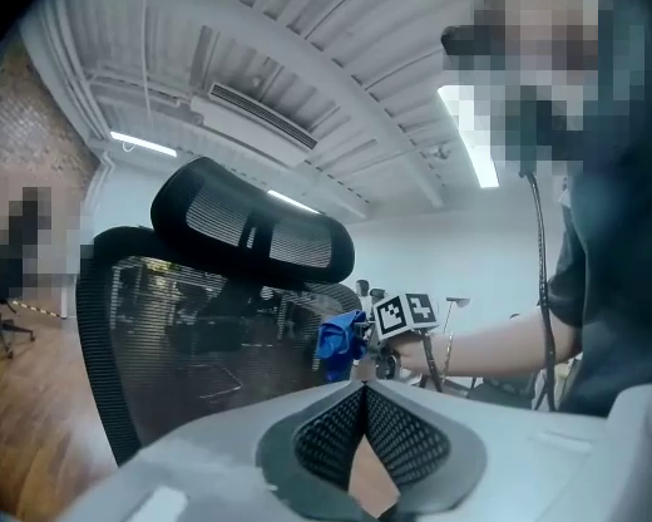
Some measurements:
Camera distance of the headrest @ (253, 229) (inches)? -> about 12.6 in
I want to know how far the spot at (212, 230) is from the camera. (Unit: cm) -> about 27.7 cm
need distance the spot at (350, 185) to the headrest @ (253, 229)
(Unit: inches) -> about 137.3 in
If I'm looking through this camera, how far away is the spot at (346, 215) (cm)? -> about 447.8 cm
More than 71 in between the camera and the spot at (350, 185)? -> yes
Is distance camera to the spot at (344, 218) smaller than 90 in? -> no
